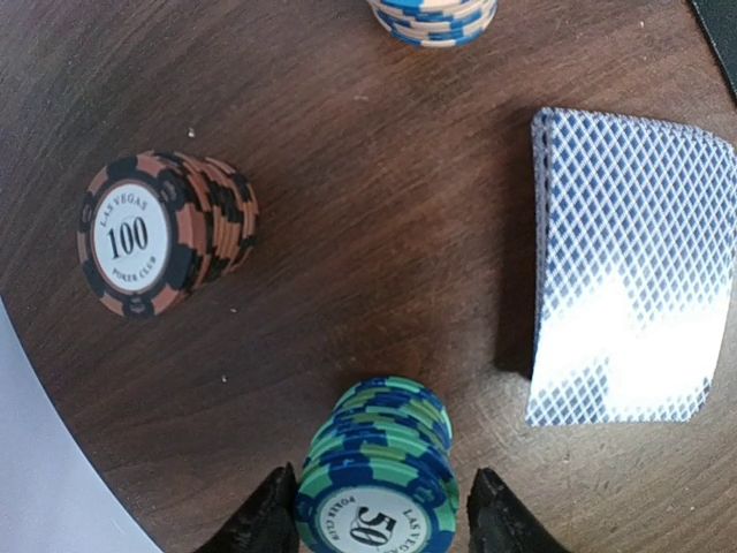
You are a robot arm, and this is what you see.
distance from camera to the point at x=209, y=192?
The camera is 0.088 m from the point at x=209, y=192.
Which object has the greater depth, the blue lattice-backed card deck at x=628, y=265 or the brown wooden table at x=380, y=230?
The brown wooden table sits farther back.
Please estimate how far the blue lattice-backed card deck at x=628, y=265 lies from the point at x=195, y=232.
About 0.108 m apart.
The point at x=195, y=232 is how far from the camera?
I'd say 0.079 m.
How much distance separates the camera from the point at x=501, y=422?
It's 0.120 m away.
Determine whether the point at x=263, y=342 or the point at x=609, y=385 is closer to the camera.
The point at x=609, y=385.
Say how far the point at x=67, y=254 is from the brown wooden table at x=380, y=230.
Around 0.134 m.
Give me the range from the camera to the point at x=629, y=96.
0.097 m.
